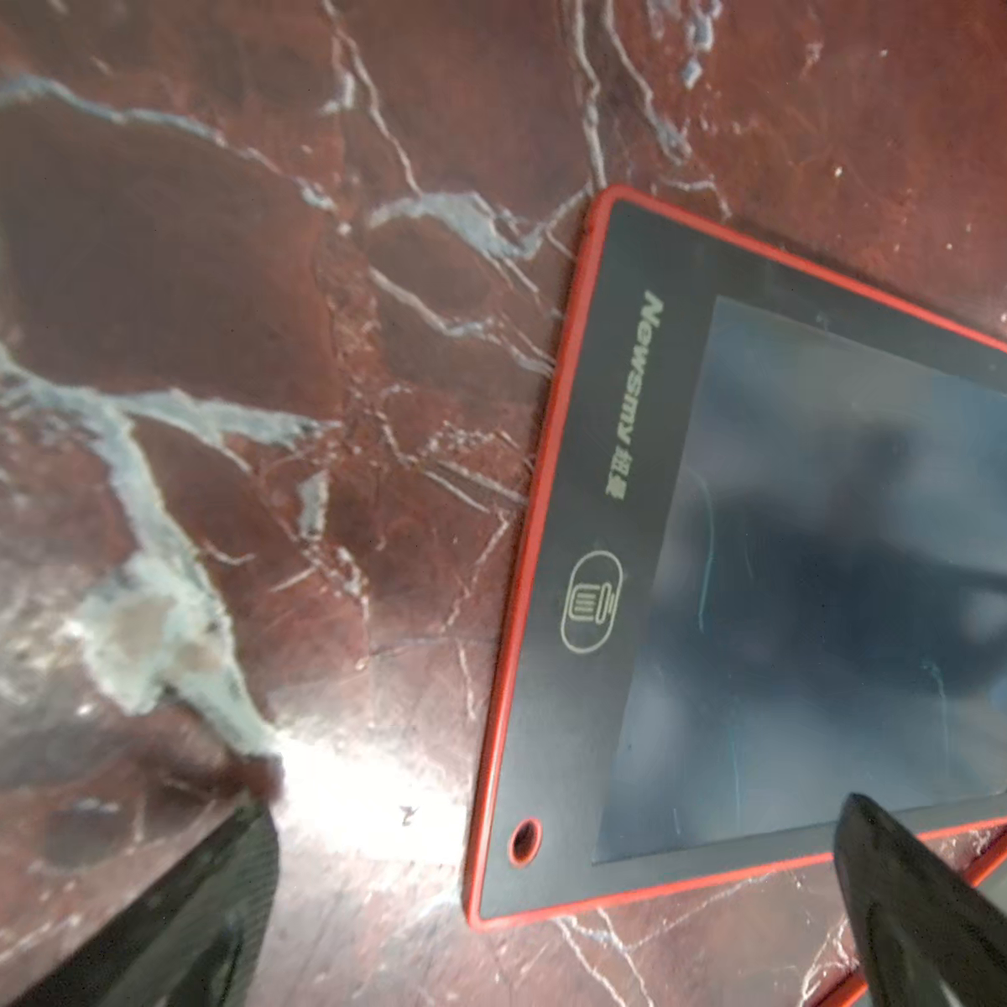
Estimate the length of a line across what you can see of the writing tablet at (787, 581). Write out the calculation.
True size ≈ 14.5 cm
Edges: (677, 889), (890, 296)
Size in pixels = √((890 - 677)² + (889 - 296)²) = 630 px
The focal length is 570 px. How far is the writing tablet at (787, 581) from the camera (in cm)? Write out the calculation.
Depth = focal length · true size / size in pixels = 570 · 14.5 / 630 = 13.1 cm
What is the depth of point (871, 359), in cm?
13.1
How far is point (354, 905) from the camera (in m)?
0.113
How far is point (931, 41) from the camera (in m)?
0.122
